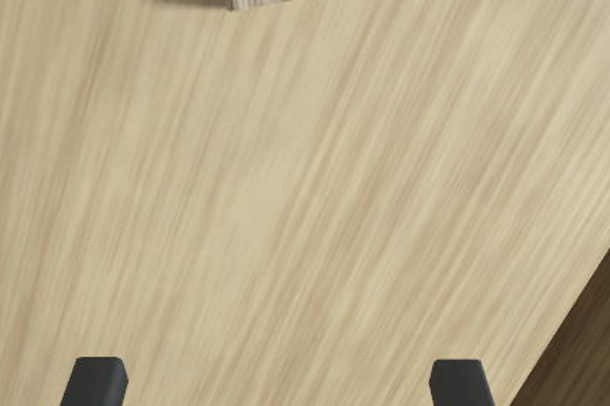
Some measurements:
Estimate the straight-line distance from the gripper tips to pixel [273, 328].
0.186 meters
